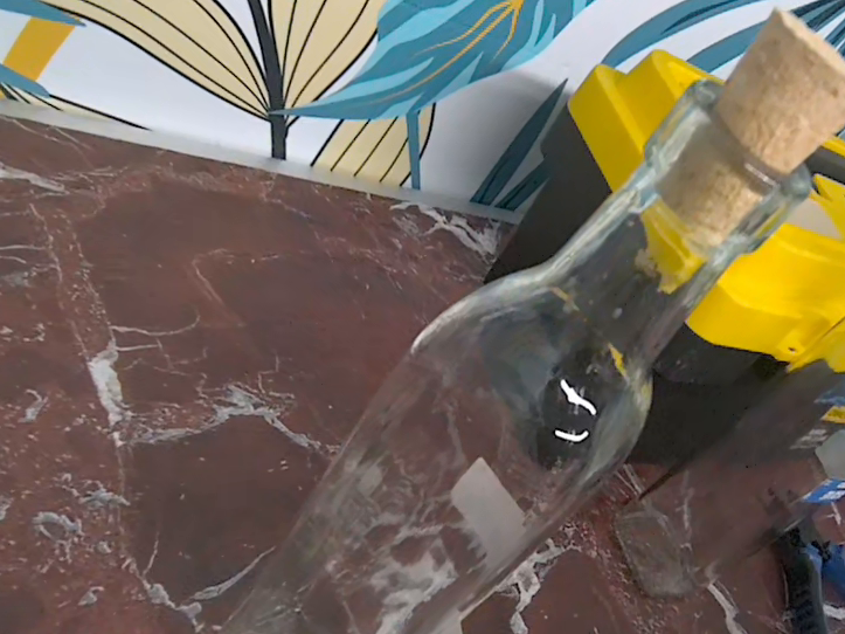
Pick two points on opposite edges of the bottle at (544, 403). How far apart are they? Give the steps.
Physical span ≈ 5.2 cm
Opposite edges: (444, 313), (615, 466)
Span in pixels = √((615 − 444)² + (466 − 313)²) = 229 px
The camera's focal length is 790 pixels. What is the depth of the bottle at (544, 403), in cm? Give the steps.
Depth = focal length × physical span ÷ span in pixels = 790 × 5.2 ÷ 229 = 17.9 cm
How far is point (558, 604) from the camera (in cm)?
41.9
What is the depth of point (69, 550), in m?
0.301
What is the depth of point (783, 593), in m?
0.531
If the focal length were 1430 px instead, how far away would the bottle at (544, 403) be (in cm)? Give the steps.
Depth = focal length × physical span ÷ span in pixels = 1430 × 5.2 ÷ 229 = 32.5 cm
